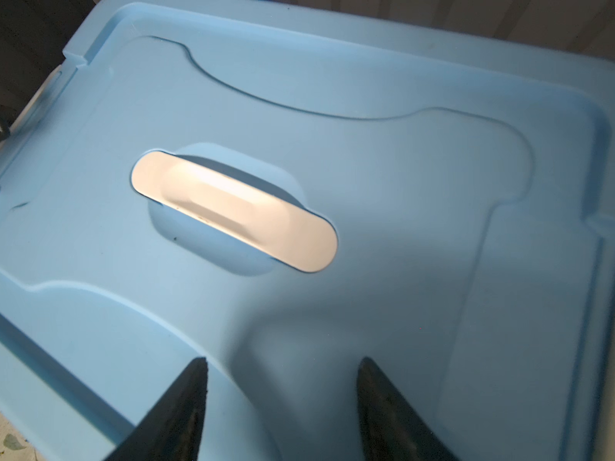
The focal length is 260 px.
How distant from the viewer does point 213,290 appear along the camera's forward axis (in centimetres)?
11.0

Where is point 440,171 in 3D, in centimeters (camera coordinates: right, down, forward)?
(5.6, -2.4, 11.7)

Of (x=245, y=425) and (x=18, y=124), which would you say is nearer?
(x=245, y=425)

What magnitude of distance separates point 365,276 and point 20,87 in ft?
2.018

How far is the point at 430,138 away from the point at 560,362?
89 millimetres

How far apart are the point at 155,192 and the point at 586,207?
0.184m

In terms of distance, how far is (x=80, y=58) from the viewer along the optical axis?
15.7 cm

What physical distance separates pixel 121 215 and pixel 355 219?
117mm

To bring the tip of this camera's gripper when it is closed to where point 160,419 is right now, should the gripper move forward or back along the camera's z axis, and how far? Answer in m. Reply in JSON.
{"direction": "back", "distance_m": 0.031}

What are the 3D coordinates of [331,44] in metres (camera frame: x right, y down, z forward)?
(0.012, -0.094, 0.139)

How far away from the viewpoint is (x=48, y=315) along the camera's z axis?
0.115 m

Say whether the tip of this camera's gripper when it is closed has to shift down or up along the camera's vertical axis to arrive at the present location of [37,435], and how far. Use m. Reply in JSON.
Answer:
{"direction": "down", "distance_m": 0.031}

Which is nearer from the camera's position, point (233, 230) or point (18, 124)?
point (233, 230)

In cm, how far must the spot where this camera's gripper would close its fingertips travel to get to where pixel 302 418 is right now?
1.8

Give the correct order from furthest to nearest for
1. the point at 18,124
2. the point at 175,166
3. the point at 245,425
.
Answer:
the point at 18,124, the point at 175,166, the point at 245,425

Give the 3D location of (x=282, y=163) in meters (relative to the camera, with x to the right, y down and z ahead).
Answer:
(-0.013, -0.031, 0.124)

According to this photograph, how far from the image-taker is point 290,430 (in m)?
0.095

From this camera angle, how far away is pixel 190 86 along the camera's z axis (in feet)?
0.470

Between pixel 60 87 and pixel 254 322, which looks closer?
pixel 254 322

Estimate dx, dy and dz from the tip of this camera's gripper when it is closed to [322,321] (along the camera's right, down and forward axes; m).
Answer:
(0.016, -0.015, 0.009)

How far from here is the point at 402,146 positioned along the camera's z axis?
12.1cm

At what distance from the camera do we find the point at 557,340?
98 mm

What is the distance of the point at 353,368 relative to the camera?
99 millimetres

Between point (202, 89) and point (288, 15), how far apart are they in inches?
2.47

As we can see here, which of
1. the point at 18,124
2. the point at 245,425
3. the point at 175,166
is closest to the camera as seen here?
the point at 245,425

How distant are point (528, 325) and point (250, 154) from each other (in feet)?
0.422

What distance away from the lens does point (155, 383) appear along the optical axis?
0.340ft
